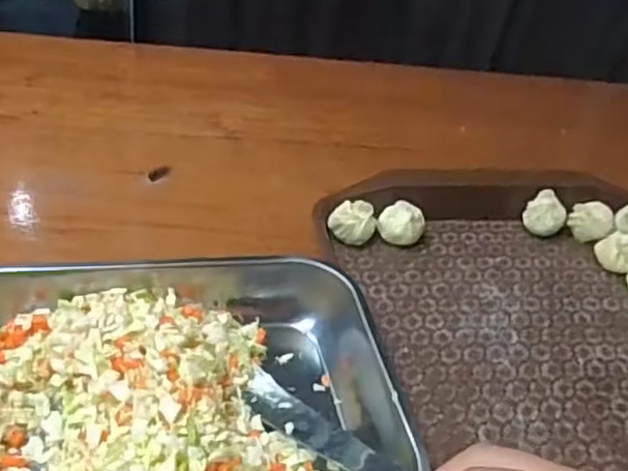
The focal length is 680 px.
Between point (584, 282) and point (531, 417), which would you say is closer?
point (531, 417)

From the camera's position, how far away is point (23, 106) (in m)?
0.608

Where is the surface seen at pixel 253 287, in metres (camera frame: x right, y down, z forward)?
(-0.043, 0.037, 0.477)

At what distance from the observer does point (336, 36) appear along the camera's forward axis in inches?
57.66

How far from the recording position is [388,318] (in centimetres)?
45.8

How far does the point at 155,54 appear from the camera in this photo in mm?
707

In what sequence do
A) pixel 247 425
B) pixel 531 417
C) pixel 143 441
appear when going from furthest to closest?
pixel 531 417 > pixel 247 425 > pixel 143 441

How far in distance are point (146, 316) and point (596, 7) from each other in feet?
4.614

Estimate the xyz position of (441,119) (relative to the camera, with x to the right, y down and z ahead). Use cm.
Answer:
(11.9, -10.9, 69.3)

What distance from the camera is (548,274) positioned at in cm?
52.2

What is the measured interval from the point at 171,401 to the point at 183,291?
108mm

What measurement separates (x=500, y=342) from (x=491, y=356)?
0.017 metres

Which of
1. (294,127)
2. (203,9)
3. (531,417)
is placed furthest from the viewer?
(203,9)

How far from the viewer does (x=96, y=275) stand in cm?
41.5

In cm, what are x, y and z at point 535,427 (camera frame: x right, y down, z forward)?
(12.6, 11.2, 40.4)

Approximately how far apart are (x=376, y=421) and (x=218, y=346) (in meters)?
0.101

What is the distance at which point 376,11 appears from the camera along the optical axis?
1457mm

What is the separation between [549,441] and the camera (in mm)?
398

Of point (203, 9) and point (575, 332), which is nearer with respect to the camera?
point (575, 332)

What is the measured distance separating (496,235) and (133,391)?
1.064 ft

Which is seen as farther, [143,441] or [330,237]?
[330,237]

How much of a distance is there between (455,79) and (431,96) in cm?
5.2

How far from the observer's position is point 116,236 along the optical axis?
49.0 cm
